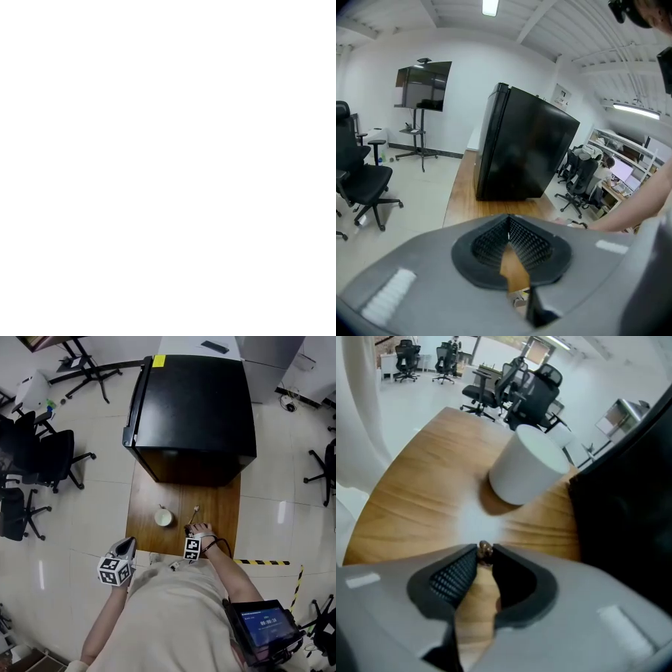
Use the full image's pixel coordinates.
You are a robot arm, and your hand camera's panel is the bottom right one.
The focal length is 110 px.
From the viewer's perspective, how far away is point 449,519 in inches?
5.07

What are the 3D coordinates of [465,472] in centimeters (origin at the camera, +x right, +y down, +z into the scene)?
(-6.1, -5.0, 16.5)

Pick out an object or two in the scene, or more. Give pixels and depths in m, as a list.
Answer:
- container (528, 468): 0.118 m

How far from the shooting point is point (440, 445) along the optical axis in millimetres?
161

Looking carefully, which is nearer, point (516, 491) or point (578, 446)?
point (516, 491)

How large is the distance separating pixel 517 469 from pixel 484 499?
68 millimetres

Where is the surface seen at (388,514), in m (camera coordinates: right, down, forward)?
(-0.132, 0.018, 0.090)

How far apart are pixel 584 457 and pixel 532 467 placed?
2.629 m

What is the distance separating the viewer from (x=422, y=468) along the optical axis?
0.130 m

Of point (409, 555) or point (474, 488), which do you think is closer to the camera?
point (409, 555)

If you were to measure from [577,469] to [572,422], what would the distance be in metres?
3.076

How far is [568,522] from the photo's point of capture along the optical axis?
243 millimetres

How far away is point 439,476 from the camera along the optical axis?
14.1 centimetres

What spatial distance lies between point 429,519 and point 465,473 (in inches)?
3.51

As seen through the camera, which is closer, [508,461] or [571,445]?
[508,461]

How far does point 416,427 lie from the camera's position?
91.2cm

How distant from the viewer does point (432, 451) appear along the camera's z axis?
0.487 ft

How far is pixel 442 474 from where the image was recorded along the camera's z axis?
0.144 m
